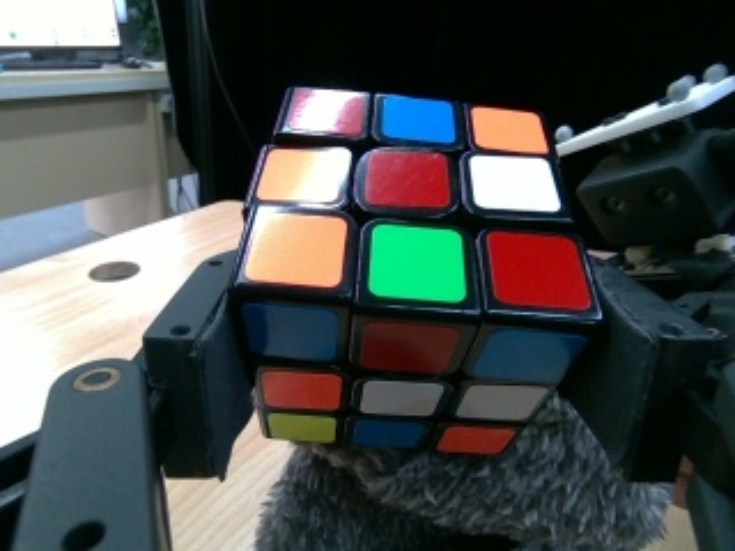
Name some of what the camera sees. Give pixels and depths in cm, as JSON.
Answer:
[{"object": "cube", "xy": [414, 276], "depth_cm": 8.2}, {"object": "cloth", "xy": [460, 492], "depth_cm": 13.5}]

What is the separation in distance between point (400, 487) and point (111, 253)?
50.2 cm

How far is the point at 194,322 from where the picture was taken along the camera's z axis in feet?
0.250

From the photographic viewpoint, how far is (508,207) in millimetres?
92

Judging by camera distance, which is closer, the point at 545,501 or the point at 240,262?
the point at 240,262

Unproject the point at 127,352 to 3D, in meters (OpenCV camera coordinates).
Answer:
(-0.186, 0.060, 0.378)

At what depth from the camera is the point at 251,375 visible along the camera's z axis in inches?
3.72

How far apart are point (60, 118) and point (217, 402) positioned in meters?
1.812

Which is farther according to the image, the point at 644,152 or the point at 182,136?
the point at 182,136

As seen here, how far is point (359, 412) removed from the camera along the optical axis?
0.102 m

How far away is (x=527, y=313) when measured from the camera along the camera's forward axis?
8.1 centimetres

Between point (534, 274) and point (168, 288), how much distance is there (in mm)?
448

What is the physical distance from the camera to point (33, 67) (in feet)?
5.309

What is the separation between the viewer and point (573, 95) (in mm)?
1036

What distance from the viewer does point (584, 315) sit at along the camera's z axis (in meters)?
0.082

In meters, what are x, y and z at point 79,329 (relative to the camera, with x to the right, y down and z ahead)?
(-0.239, 0.045, 0.403)

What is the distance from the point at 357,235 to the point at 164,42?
5.534 ft

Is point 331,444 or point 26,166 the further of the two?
point 26,166
